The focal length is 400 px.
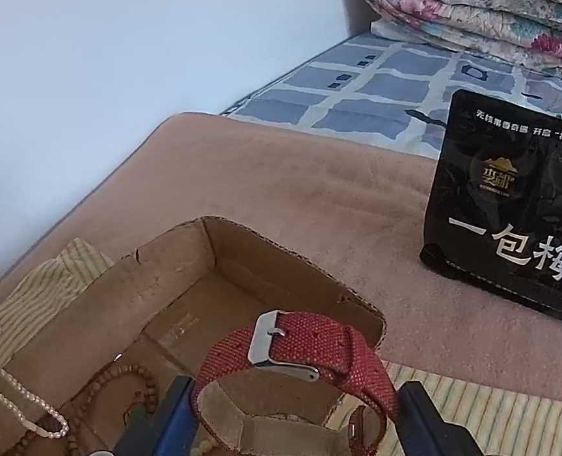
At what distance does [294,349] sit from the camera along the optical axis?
94mm

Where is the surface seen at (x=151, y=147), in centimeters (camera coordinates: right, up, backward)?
(-17.0, 10.9, -50.6)

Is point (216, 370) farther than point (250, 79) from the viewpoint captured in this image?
No

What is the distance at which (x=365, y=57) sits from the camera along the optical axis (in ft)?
2.728

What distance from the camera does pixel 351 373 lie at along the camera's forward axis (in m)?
0.089

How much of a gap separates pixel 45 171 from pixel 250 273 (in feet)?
0.954

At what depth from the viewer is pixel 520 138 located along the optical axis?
0.241m

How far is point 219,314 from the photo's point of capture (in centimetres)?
29.4

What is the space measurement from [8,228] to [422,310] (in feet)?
1.411

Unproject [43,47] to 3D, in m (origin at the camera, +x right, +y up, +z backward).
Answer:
(-0.256, 0.205, -0.349)

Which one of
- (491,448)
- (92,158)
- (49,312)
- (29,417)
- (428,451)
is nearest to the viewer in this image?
(428,451)

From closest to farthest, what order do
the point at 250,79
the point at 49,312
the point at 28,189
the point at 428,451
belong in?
1. the point at 428,451
2. the point at 49,312
3. the point at 28,189
4. the point at 250,79

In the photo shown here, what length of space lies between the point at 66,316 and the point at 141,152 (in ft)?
1.022

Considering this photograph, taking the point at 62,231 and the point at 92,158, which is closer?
the point at 62,231

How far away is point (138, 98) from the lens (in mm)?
497

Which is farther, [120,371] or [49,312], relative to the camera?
[49,312]

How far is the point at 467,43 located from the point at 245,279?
870 millimetres

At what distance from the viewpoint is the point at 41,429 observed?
0.219m

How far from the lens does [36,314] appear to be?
0.313 meters

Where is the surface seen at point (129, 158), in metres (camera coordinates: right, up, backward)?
(-0.198, 0.095, -0.497)

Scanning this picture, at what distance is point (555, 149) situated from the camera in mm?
230

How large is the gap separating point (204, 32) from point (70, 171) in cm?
29.4

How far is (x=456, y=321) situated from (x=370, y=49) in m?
0.786
